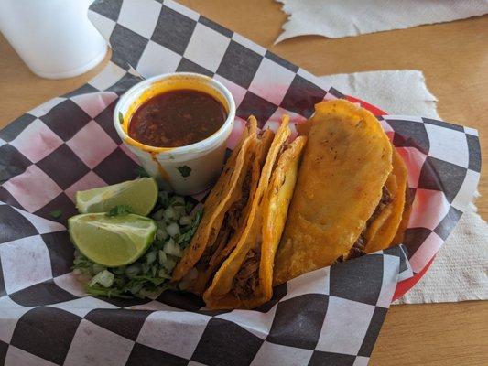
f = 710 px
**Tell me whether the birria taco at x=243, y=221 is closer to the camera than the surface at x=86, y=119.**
yes

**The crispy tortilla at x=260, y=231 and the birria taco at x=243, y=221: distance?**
around 2.3 centimeters

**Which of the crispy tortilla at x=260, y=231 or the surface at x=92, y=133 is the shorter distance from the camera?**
the crispy tortilla at x=260, y=231

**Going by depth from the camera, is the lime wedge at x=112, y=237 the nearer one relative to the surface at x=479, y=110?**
yes

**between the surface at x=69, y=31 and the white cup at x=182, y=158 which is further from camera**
the surface at x=69, y=31

